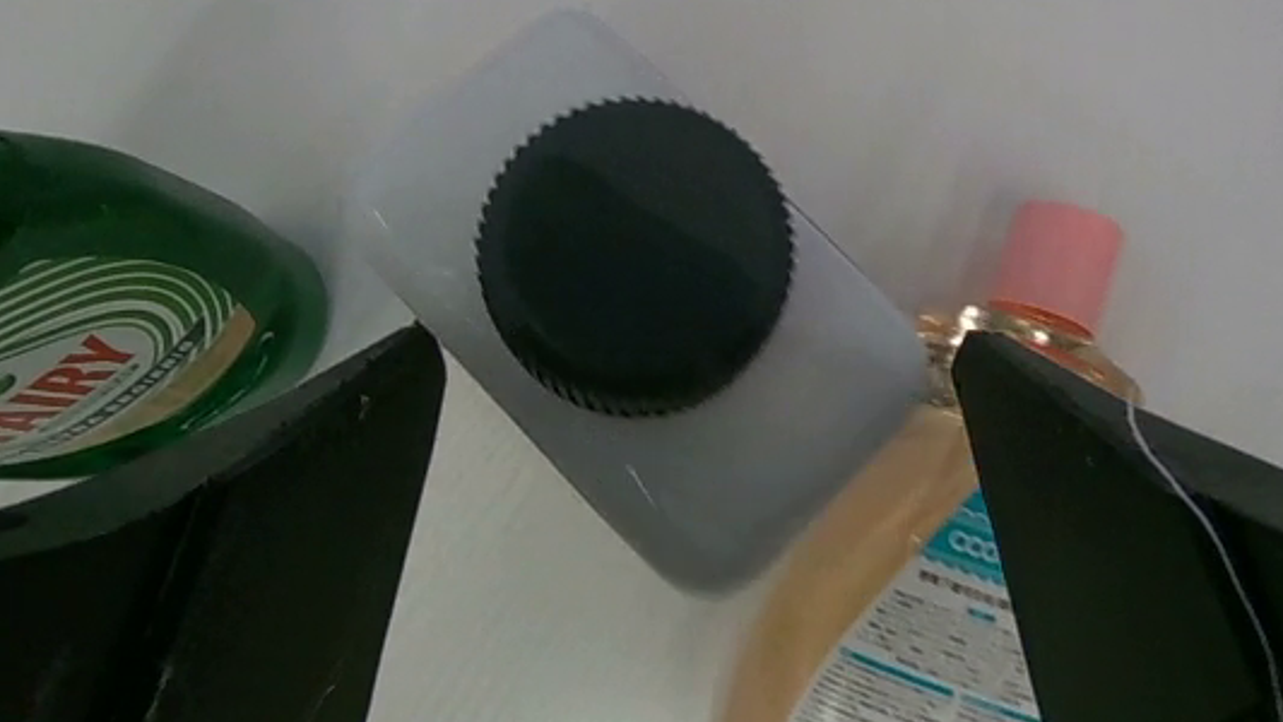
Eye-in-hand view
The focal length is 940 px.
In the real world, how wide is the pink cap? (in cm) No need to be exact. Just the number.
3

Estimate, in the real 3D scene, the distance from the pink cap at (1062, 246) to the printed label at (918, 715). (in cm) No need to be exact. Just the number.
12

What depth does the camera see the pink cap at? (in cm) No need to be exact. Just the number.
25

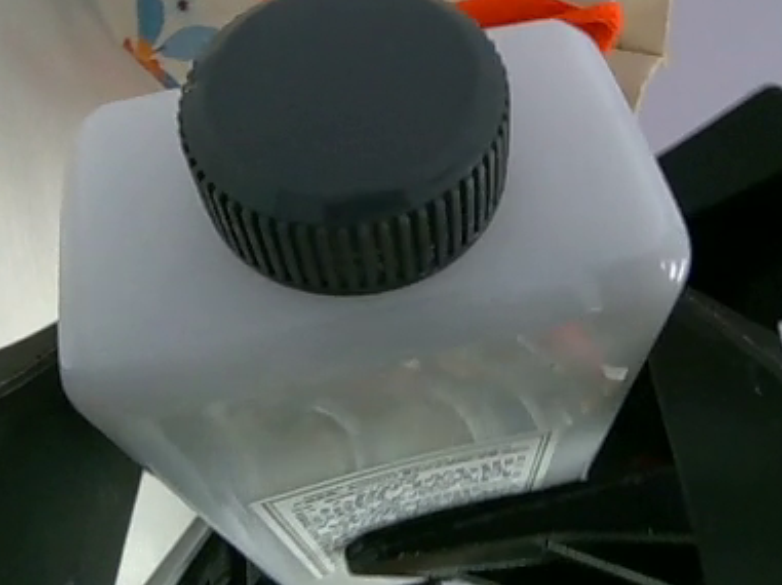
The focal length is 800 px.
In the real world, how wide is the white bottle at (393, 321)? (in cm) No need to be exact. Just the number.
8

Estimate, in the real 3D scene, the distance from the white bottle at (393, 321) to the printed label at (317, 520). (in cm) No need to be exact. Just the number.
7

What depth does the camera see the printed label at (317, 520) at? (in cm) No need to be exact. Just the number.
14

